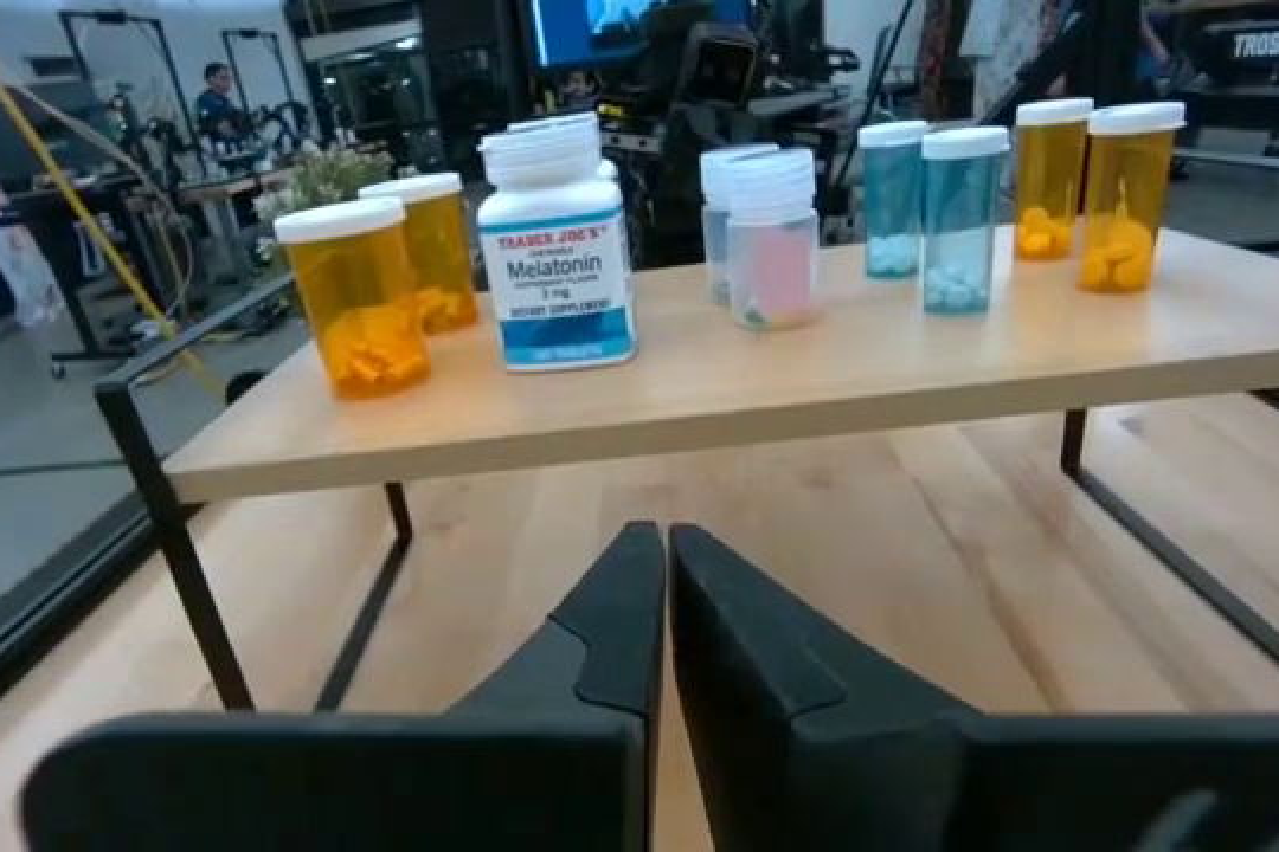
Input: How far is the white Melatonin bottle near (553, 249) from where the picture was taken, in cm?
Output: about 26.1 centimeters
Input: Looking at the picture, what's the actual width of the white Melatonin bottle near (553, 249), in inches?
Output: about 1.9 inches
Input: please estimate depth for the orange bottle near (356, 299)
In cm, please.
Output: about 27.2 centimeters
